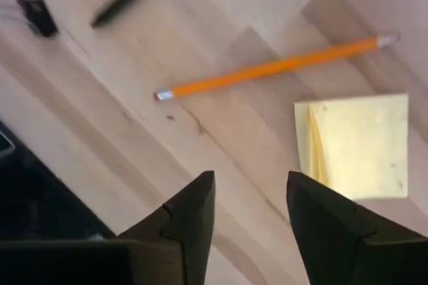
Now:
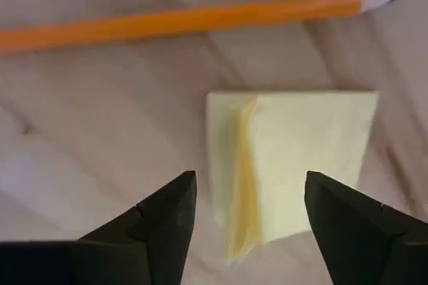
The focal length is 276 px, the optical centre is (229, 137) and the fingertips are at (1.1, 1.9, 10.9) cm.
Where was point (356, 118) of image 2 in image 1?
[395, 112]
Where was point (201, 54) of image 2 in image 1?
[289, 81]
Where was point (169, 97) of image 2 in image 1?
[273, 107]
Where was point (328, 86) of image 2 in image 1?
[370, 92]
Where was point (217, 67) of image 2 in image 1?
[298, 87]
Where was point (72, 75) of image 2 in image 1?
[225, 100]
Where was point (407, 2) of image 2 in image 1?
[411, 36]
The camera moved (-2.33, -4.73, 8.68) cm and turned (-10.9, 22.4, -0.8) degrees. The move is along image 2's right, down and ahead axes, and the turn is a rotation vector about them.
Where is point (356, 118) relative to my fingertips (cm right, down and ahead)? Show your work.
Same point in image 1: (395, 112)
Lens distortion: small
Corrected for the turn = (395, 112) rotated by (10.9, -22.4, 0.8) degrees = (274, 66)
Shift in x = 274 - 356 = -82 px
Pixels from centre = 274 - 229 = 45 px
Depth = (focal length × move right - pixels from centre × move ahead) / shift = (276 × (-2.33) - 45 × 8.68) / (-82) = (-643.08 - 390.6) / (-82) = -1033.68 / (-82) = 12.6 cm
Right of the camera = (x - centre x) × depth / focal length = (356 - 229) × 12.6 / 276 = 5.8 cm
Down from the camera = (y - centre y) × depth / focal length = (118 - 137) × 12.6 / 276 = -0.9 cm
From the fingertips = (right, down, depth) - fingertips = (5.8, -0.9, 12.6) - (1.1, 1.9, 10.9) = (4.7, -2.8, 1.7) cm
Between the fingers? no
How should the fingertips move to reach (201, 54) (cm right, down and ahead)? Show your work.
Same point in image 1: (289, 81)
Lens distortion: small
Corrected for the turn = (289, 81) rotated by (10.9, -22.4, 0.8) degrees = (181, 24)
Shift in y = 24 - 54 = -30 px
Pixels from centre = 24 - 137 = -113 px
Depth = (focal length × move down - pixels from centre × move ahead) / shift = (276 × (-4.73) - (-113) × 8.68) / (-30) = (-1305.48 - (-980.84)) / (-30) = -324.64 / (-30) = 10.8 cm
Right of the camera = (x - centre x) × depth / focal length = (201 - 229) × 10.8 / 276 = -1.1 cm
Down from the camera = (y - centre y) × depth / focal length = (54 - 137) × 10.8 / 276 = -3.2 cm
From the fingertips = (right, down, depth) - fingertips = (-1.1, -3.2, 10.8) - (1.1, 1.9, 10.9) = (-2.2, -5.1, -0.1) cm
Between the fingers? no
